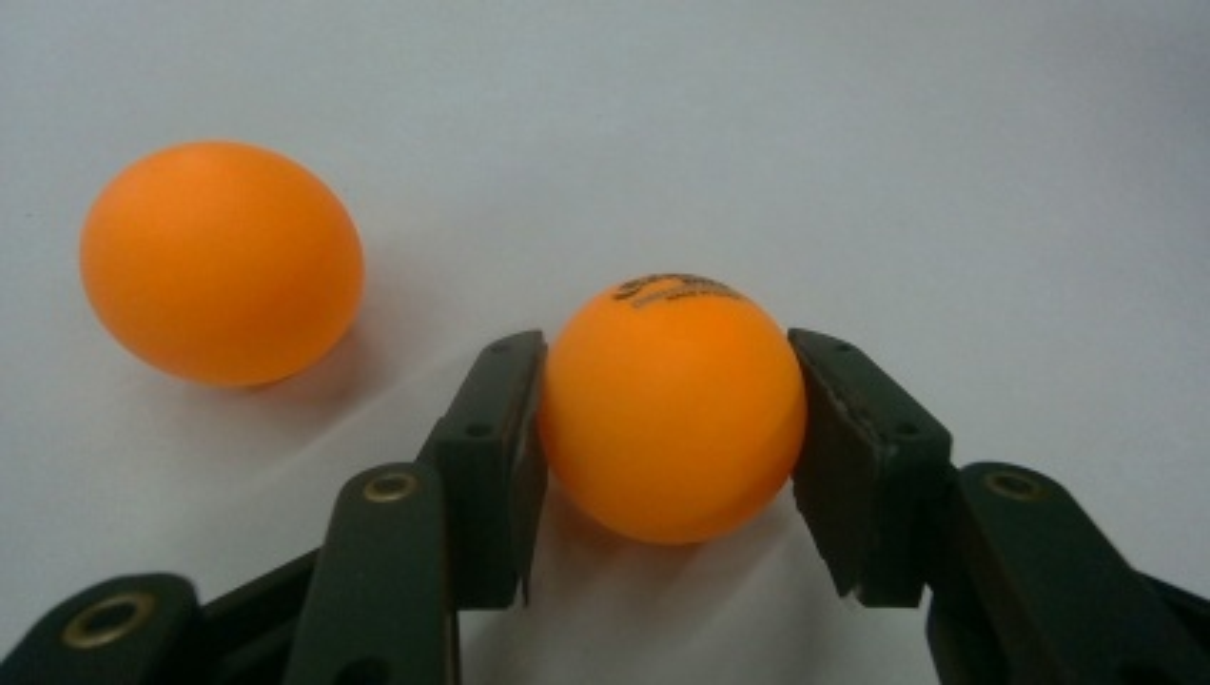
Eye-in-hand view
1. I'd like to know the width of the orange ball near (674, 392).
0.032 metres
